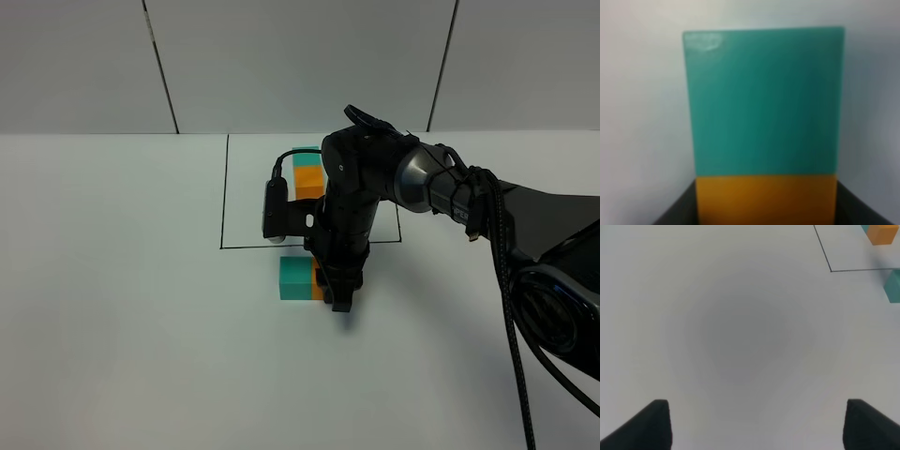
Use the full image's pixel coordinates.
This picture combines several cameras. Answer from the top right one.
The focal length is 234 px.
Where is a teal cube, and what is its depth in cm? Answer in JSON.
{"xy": [763, 101], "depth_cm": 7.5}
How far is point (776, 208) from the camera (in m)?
0.083
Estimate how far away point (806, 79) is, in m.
0.074
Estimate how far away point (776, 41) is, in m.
0.071
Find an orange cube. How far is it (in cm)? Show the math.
Location: (767, 199)
Endpoints: (696, 199), (835, 199)
Span in the image = 835 − 696 = 139 px
Real span ≈ 4.9 cm
Depth = focal length × real span ÷ span in the image = 234 × 4.9 ÷ 139 = 8.2 cm
